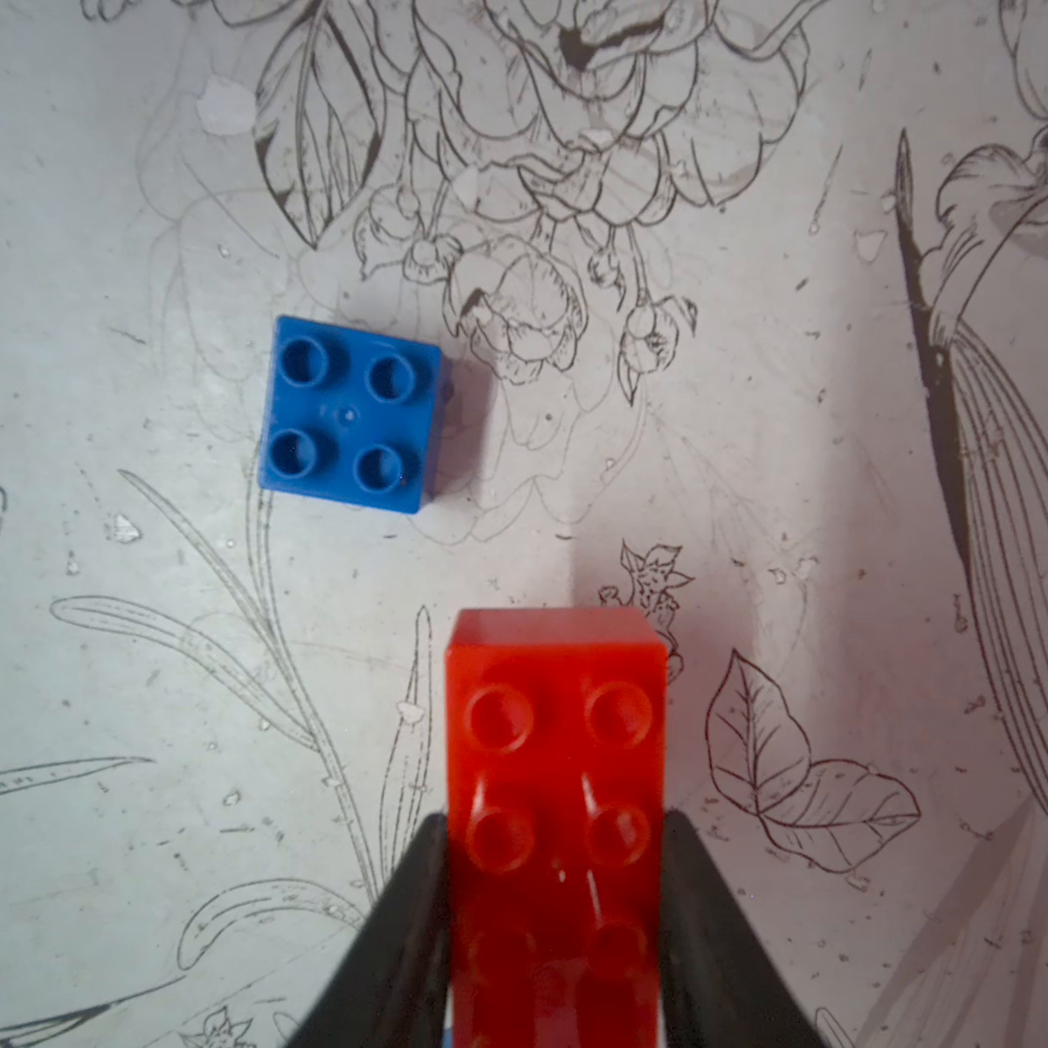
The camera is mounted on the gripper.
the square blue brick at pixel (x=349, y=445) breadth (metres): 0.031
